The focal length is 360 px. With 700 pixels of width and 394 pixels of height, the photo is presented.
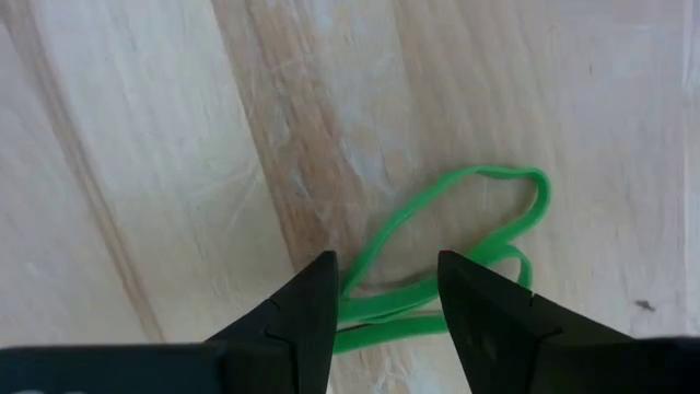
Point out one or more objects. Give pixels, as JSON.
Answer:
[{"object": "green rubber band", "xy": [498, 172]}]

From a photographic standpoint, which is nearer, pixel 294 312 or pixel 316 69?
pixel 294 312

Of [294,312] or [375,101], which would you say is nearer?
[294,312]

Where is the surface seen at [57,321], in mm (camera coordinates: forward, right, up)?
(95, -80, -33)

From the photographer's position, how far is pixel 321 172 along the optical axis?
10.0 centimetres

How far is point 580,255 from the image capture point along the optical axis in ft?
0.418

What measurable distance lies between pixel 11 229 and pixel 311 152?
77 mm

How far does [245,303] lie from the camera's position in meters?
0.105

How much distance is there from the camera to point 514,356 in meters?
0.065

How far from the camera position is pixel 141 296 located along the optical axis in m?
0.098

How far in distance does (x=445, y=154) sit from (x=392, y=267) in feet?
0.127

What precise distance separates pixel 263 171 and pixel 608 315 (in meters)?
0.142

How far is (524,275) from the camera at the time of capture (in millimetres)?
121

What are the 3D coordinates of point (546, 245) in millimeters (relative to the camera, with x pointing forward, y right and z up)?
(123, 68, -16)

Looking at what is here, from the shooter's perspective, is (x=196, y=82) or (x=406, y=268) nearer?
(x=196, y=82)

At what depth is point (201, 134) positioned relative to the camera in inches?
3.61

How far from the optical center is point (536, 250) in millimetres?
123
